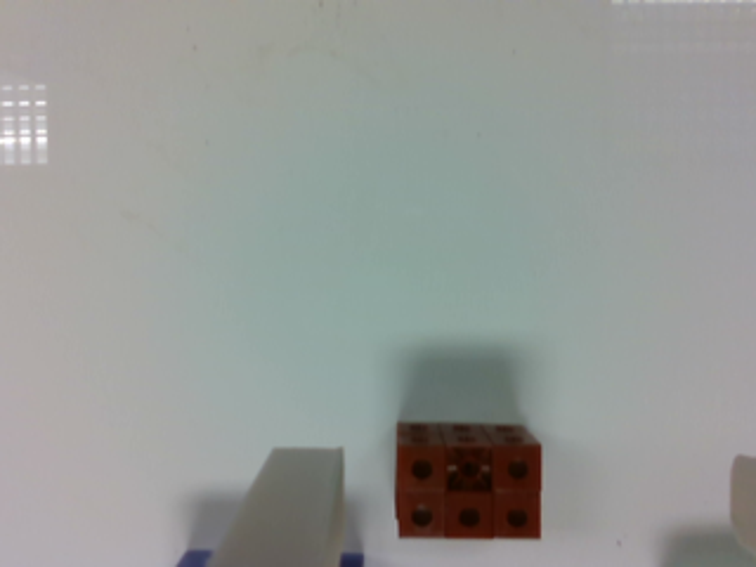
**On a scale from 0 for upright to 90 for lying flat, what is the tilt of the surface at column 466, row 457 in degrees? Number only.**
79

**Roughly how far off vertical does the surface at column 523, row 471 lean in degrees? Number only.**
84

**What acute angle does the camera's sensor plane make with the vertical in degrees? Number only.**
87

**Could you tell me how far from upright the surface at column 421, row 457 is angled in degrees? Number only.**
87

